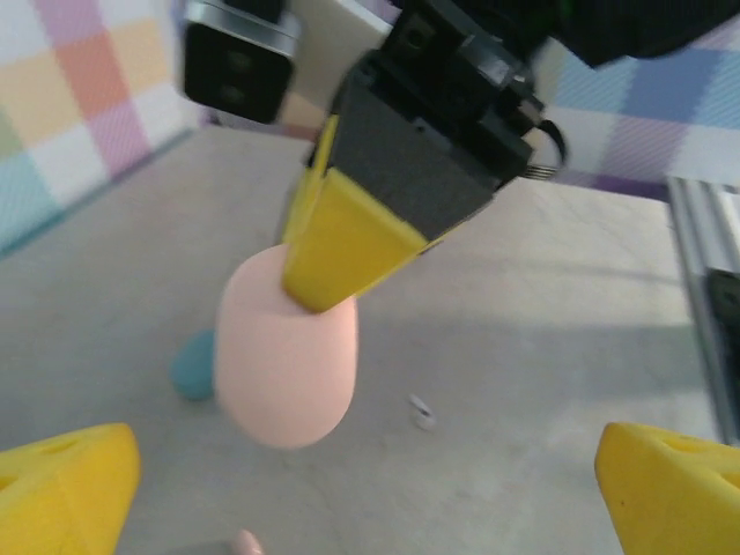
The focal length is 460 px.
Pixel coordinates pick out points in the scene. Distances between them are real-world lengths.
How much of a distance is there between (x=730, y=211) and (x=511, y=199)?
0.27 meters

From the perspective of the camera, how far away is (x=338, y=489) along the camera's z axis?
0.31m

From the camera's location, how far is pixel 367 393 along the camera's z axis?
36.9 cm

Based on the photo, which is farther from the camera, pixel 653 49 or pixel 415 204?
pixel 653 49

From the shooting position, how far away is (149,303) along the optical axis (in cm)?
44.8

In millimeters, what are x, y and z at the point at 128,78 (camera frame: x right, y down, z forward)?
(-336, -288, 644)

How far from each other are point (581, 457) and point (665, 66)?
0.50 m

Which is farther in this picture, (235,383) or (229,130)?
(229,130)

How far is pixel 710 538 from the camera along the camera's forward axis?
0.202 ft

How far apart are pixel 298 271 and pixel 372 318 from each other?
0.31 metres

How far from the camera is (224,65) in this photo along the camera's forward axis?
0.549 ft

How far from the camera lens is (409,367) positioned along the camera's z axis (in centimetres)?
38.9

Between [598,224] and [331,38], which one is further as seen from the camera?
[598,224]

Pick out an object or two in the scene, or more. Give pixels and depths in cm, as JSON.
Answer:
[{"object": "pink case", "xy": [283, 370], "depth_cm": 12.6}]

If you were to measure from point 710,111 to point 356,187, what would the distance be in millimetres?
654

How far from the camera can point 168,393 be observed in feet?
1.22

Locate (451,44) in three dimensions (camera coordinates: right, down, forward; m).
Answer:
(0.028, -0.075, 0.144)

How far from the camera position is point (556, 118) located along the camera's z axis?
63.8cm
